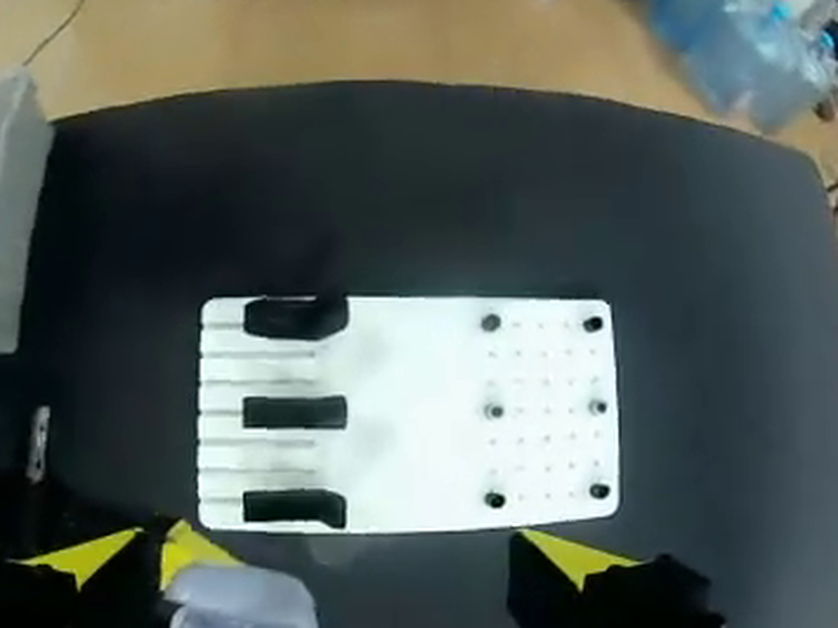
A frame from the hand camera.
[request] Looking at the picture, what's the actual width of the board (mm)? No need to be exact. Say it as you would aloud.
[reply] one hundred fifty-seven millimetres
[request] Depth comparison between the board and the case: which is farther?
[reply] the board
